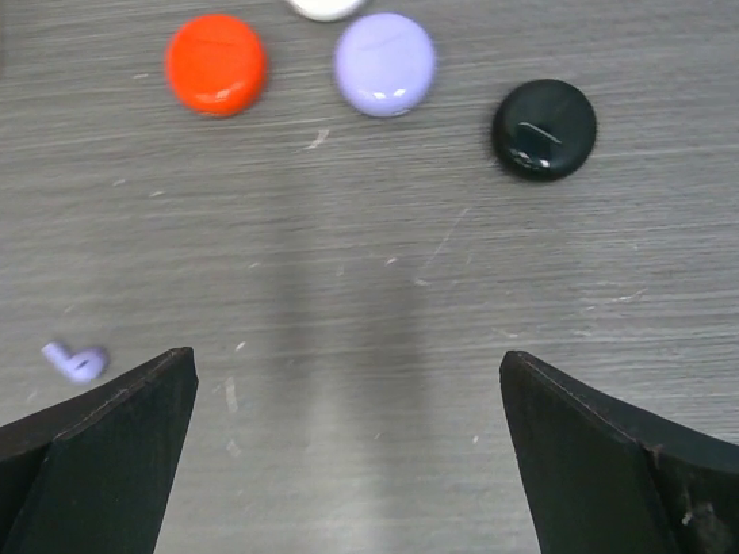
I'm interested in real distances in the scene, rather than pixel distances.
(1) Straight-line distance, the point at column 19, row 57 to the point at column 288, row 459?
Solution: About 258 millimetres.
(2) Now find how far the point at column 720, row 129 is from the point at column 505, row 245.
Solution: The distance is about 121 millimetres.
(3) How far is the point at column 19, row 57 from where the picture was taken?
Solution: Approximately 284 millimetres.
(4) what depth is the point at column 106, row 402 at
Solution: 101 millimetres or so.
(5) Under 100 millimetres from the camera, the point at column 720, row 129? (Y/N)
Solution: N
